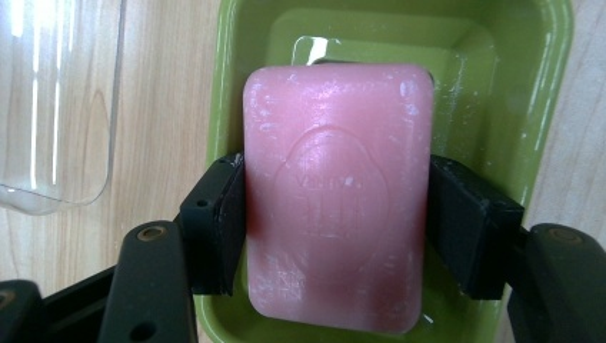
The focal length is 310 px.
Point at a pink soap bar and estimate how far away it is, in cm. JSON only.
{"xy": [338, 117], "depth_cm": 7.6}
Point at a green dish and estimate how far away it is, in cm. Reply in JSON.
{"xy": [490, 45], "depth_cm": 9.1}
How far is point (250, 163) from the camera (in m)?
0.08
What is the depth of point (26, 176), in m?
0.16
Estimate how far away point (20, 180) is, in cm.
16.3
